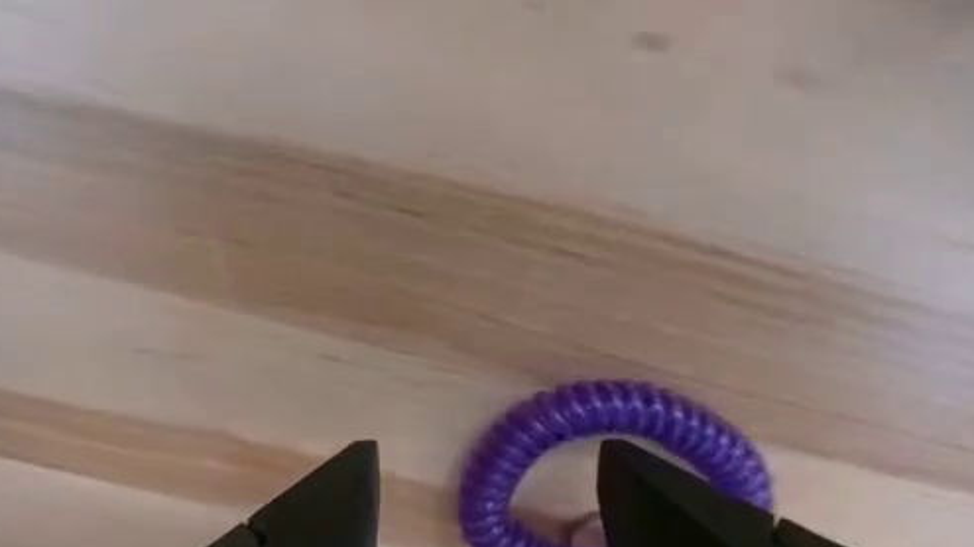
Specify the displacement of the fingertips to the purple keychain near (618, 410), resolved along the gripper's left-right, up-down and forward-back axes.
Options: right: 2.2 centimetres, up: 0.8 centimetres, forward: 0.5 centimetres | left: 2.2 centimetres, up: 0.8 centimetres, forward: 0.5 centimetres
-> right: 2.2 centimetres, up: 0.8 centimetres, forward: 0.5 centimetres
